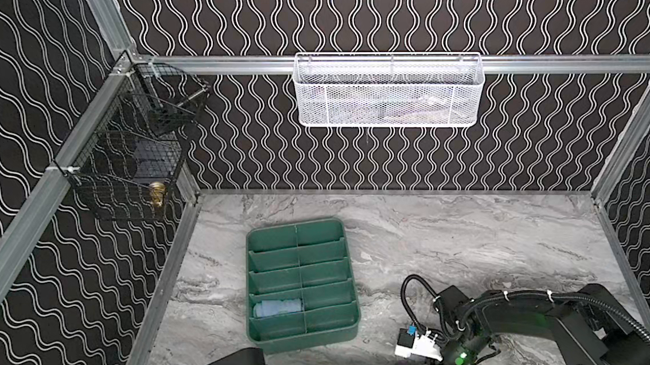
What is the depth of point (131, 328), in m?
0.98
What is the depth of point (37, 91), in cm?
69.9
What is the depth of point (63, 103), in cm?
76.0
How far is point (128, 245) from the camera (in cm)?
96.6
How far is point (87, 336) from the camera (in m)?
0.82
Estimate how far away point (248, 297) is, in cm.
93.1
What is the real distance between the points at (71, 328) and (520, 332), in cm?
77.9
